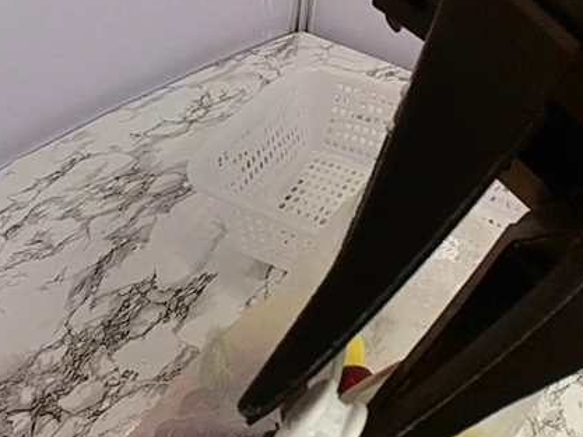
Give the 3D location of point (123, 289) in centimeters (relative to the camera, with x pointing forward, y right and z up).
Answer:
(40.7, -15.2, -6.5)

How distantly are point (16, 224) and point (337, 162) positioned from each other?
0.379m

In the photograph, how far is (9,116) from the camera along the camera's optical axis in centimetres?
51.9

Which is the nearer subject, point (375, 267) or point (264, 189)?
point (375, 267)

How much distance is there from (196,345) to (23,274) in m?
0.192

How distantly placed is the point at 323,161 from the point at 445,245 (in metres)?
0.177

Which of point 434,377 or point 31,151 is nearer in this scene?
point 434,377

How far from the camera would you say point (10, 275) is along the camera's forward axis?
404 millimetres

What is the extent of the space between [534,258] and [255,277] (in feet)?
1.166

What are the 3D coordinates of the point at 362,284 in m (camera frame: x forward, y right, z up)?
(0.070, 0.011, -0.010)

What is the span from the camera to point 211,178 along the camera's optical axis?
1.285ft

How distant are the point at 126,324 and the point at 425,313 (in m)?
0.264

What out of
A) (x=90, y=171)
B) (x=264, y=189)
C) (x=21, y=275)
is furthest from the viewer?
(x=90, y=171)

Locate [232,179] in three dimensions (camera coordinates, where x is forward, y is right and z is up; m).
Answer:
(0.432, -0.054, 0.036)

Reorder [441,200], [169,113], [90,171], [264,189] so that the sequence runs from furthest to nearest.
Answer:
[169,113]
[90,171]
[264,189]
[441,200]

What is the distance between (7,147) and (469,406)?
0.626 m

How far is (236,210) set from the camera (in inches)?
13.79

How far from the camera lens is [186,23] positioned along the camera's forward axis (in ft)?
2.273

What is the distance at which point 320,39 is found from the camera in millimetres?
868

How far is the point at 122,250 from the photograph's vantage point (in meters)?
0.442

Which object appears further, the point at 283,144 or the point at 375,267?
the point at 283,144

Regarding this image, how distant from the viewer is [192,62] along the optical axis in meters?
0.744

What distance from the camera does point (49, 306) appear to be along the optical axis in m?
0.385
